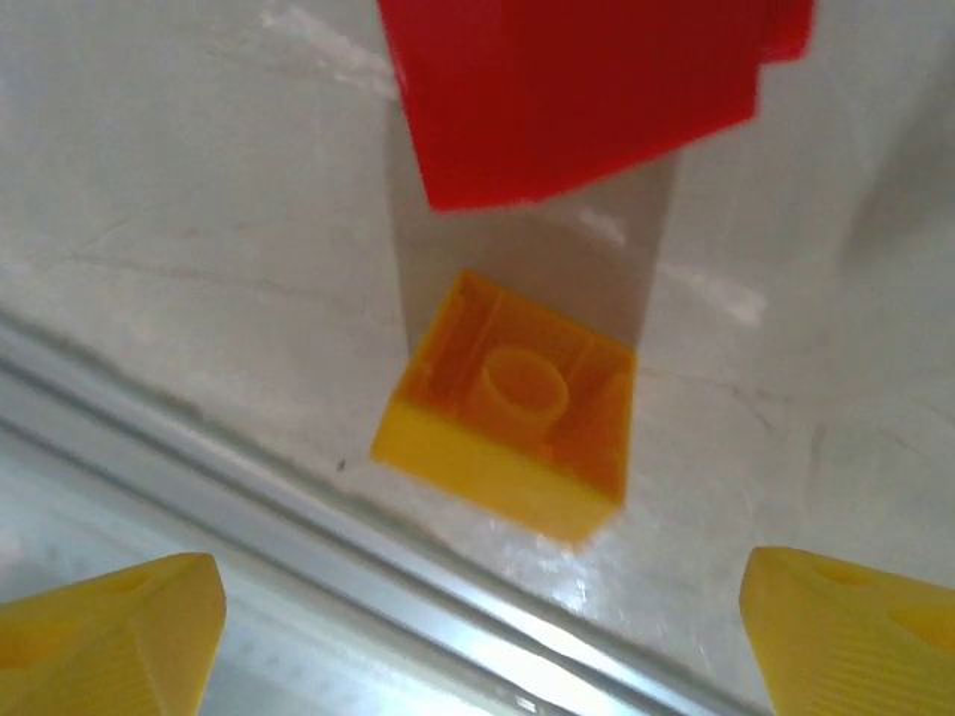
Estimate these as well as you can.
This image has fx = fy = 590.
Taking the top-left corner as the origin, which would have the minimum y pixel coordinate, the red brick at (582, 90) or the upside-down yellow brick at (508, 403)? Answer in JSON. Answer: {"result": "the red brick"}
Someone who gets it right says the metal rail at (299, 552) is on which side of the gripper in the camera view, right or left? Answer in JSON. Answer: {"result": "left"}
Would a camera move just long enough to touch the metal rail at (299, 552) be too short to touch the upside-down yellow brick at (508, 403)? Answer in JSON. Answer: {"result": "no"}
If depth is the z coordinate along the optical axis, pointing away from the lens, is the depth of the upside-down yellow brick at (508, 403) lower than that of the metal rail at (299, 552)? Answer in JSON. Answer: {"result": "yes"}
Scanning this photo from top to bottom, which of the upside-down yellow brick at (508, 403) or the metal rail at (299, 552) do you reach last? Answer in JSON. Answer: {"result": "the metal rail"}
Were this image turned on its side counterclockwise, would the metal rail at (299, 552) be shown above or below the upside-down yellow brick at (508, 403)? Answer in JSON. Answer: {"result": "below"}
